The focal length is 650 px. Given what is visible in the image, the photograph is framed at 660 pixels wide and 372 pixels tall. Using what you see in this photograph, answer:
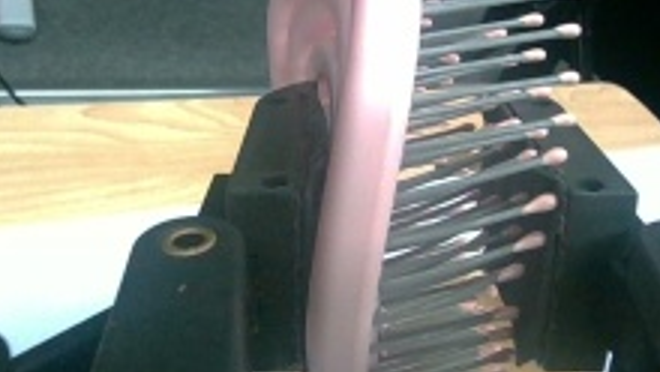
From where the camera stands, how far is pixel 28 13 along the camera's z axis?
4.153 ft

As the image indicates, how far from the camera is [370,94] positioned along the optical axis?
7.3cm

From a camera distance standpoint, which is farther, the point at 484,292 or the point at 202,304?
the point at 484,292

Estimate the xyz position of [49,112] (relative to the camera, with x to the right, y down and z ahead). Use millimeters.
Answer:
(-155, -41, 360)

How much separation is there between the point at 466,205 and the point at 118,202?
262mm

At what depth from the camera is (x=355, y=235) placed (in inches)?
2.96

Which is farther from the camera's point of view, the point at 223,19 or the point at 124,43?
the point at 223,19

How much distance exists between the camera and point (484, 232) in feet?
0.286

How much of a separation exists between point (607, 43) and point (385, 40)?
1507 millimetres

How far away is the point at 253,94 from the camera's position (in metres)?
1.371

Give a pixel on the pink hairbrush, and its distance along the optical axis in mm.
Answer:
(367,193), 74 mm

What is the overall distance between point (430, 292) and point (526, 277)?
0.013 metres

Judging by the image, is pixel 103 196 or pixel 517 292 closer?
pixel 517 292

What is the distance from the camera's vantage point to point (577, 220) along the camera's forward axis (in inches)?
3.18

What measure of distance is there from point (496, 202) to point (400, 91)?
0.024 metres

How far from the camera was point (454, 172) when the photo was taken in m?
0.089

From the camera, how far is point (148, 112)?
1.260 ft

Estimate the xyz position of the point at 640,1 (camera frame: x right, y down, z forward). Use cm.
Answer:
(65.2, -38.7, 131.8)
